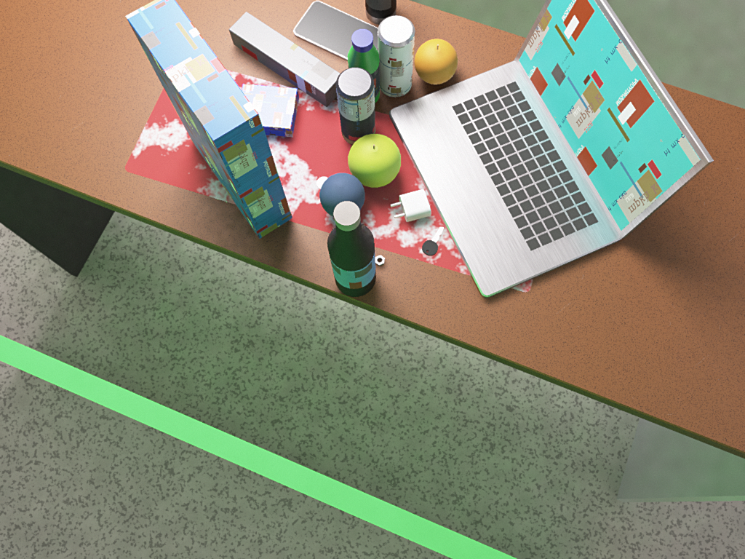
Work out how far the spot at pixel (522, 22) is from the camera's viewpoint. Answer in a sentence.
The camera sees the spot at pixel (522, 22) at a depth of 147.2cm.
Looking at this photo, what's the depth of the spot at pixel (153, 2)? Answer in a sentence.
In camera coordinates, the spot at pixel (153, 2) has a depth of 80.6cm.
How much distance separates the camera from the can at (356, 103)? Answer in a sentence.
The distance from the camera to the can at (356, 103) is 95.1cm.
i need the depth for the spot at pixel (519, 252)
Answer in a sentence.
By my estimate, the spot at pixel (519, 252) is 99.4cm from the camera.
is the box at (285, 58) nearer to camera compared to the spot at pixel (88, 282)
Yes.
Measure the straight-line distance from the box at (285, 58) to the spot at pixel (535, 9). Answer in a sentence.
The vector from the box at (285, 58) to the spot at pixel (535, 9) has a length of 62.5cm.
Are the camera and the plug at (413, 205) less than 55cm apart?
No.
